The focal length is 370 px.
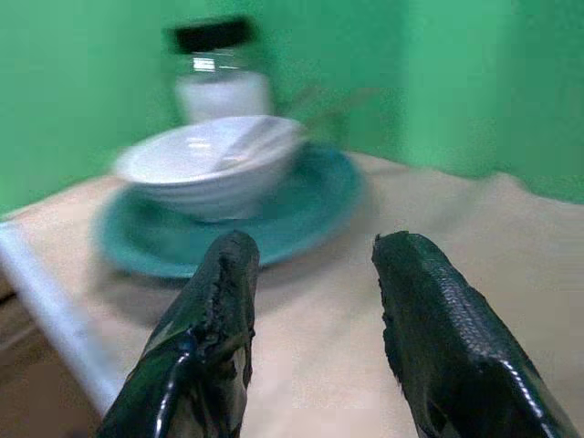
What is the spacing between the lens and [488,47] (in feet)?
0.951

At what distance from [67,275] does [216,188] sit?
0.517 ft

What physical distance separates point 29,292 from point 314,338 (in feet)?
0.792

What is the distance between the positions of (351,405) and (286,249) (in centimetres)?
10.5

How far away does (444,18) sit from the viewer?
0.991ft

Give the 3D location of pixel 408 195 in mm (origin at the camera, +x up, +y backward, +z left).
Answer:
(18, -343, -108)

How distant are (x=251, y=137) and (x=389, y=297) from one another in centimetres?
30.0

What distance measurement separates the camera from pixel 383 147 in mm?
397

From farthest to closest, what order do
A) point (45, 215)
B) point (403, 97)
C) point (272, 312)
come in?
point (45, 215), point (403, 97), point (272, 312)

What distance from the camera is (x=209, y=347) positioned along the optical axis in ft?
0.203

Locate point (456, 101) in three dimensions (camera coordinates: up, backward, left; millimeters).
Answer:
(100, -326, -146)

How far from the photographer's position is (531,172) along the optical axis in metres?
0.310

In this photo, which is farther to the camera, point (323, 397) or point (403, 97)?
point (403, 97)

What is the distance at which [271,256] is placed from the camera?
0.255 m

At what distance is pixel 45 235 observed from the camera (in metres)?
0.372

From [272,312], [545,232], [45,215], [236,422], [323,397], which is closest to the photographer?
[236,422]

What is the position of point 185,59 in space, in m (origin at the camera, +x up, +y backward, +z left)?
(0.176, -0.421, 0.120)

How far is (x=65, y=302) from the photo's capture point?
28.7 centimetres

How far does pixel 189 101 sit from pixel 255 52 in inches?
3.81

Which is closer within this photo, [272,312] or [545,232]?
[272,312]

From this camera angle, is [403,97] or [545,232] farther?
[403,97]

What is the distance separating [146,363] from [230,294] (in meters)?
0.019

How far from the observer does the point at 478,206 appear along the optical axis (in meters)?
0.315
